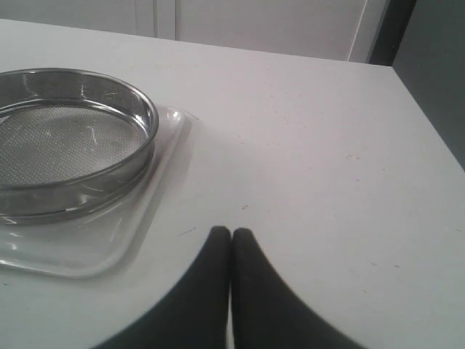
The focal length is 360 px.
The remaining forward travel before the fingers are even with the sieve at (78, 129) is 0.30m.
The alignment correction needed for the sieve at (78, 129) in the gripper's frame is 0.17m to the left and 0.04m down.
